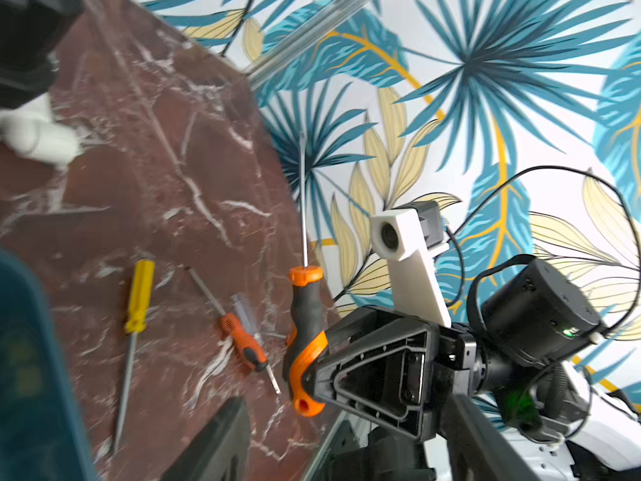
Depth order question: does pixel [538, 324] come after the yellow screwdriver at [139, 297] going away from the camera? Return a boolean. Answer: false
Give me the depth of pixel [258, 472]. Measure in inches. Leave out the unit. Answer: 15
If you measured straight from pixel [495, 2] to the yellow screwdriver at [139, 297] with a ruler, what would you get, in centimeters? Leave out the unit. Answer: 79
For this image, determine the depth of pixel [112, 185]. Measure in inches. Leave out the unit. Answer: 15
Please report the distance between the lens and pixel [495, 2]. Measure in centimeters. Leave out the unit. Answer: 61
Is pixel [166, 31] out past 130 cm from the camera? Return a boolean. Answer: false
